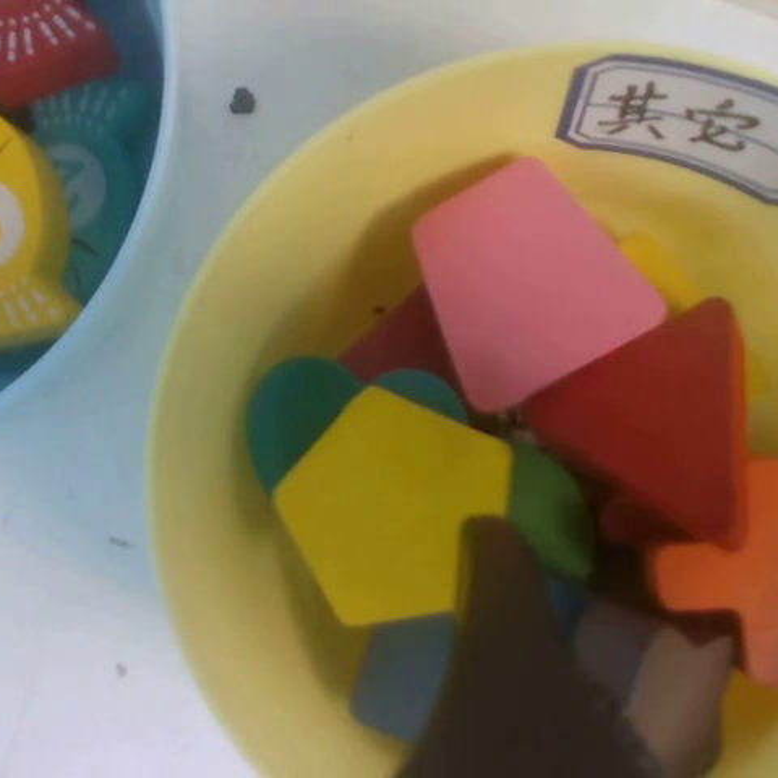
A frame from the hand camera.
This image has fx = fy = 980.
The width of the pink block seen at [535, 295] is 2.9 centimetres.
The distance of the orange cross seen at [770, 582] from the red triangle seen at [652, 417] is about 3.1 centimetres.
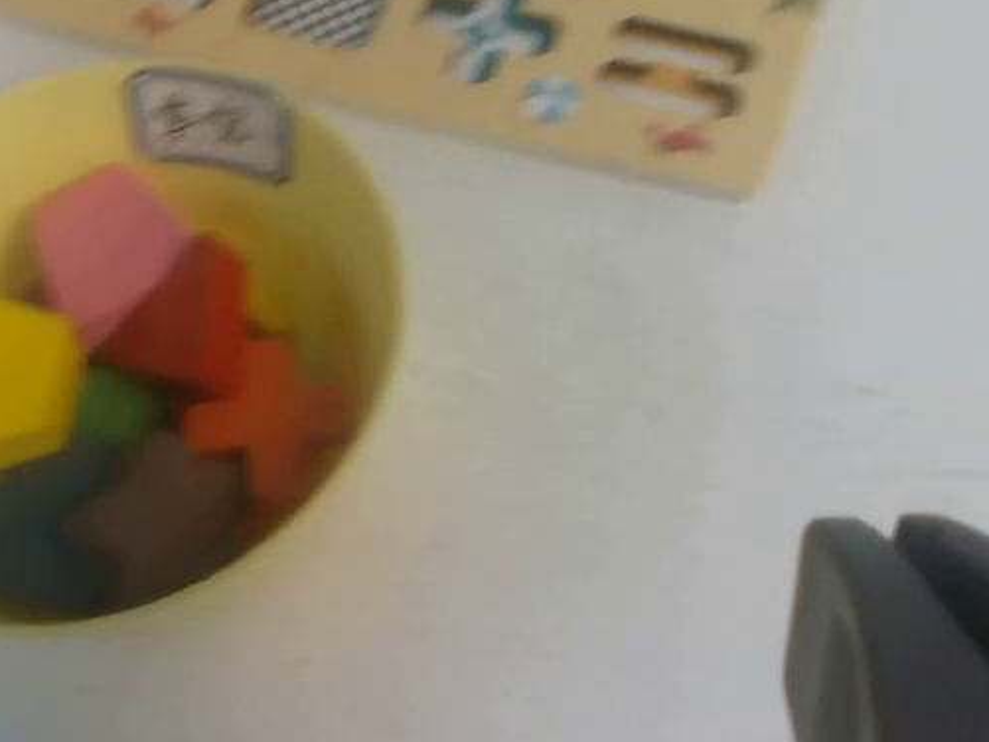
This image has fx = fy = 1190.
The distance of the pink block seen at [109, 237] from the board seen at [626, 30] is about 14.5 centimetres.
